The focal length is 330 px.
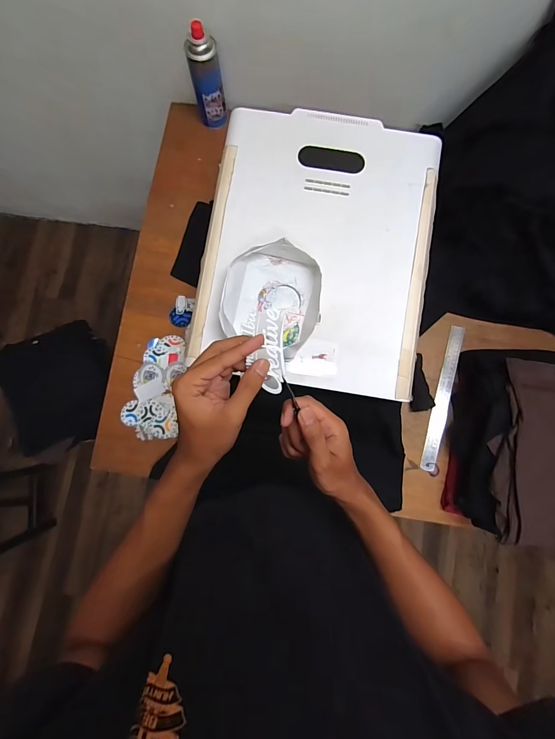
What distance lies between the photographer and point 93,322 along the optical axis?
1540 millimetres

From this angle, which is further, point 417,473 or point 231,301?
point 417,473

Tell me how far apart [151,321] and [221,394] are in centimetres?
46.3

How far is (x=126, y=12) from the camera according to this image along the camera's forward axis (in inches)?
55.47

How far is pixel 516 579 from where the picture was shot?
141.5 cm

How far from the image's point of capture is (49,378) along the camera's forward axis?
0.961m

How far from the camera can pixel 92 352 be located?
1.004 m

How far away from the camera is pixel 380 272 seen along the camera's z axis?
60.1cm

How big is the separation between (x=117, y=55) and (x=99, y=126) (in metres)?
0.289

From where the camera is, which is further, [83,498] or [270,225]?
[83,498]

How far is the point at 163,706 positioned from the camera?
0.201 meters

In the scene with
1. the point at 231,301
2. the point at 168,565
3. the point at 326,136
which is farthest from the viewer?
the point at 326,136

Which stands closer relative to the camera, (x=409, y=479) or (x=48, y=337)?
(x=409, y=479)

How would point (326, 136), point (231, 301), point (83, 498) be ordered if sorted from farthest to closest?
point (83, 498) > point (326, 136) > point (231, 301)

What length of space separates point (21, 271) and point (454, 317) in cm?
187.4

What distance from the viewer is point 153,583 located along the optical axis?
0.348 m

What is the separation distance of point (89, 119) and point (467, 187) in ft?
5.536

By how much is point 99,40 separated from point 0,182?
739 mm

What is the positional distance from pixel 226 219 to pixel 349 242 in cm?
22.8

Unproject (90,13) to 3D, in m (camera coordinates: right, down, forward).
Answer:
(-0.758, -1.443, 1.347)

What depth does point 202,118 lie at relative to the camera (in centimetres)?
80.4

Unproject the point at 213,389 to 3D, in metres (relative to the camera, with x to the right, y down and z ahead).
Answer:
(-0.069, 0.021, 0.360)

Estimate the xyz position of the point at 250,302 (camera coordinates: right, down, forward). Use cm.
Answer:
(-4.7, -11.7, 58.4)
